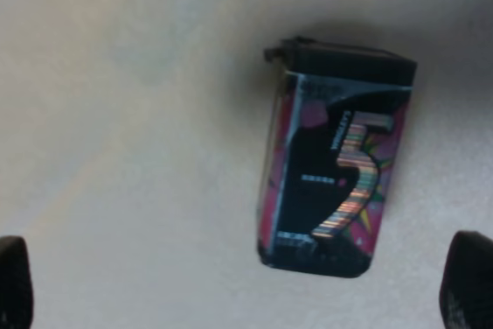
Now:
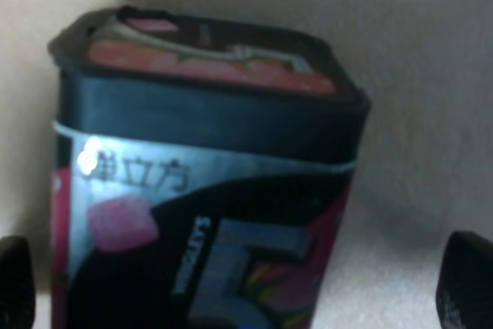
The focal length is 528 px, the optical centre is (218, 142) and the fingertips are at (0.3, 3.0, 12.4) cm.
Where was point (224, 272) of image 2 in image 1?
[355, 138]
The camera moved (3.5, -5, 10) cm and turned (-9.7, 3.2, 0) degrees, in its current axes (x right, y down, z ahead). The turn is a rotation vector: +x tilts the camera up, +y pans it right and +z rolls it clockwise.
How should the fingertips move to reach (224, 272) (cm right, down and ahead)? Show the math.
Same point in image 1: (355, 138)
Lens distortion: small
Without the rotation = (355, 138) rotated by (9.7, -3.2, 0) degrees = (326, 48)
Disparity in y = 48 - 272 = -224 px
Pixels from centre = 48 - 142 = -94 px
Depth = (focal length · move down - pixels from centre · move ahead) / disparity = (528 · (-5) - (-94) · 10) / (-224) = (-2640 - (-940)) / (-224) = -1700 / (-224) = 7.6 cm
Right of the camera = (x - centre x) · depth / focal length = (224 - 218) · 7.6 / 528 = 0.1 cm
Down from the camera = (y - centre y) · depth / focal length = (272 - 142) · 7.6 / 528 = 1.9 cm
From the fingertips = (right, down, depth) - fingertips = (0.1, 1.9, 7.6) - (0.3, 3.0, 12.4) = (-0.2, -1.1, -4.8) cm
Would closing now pinch that exact spot? no
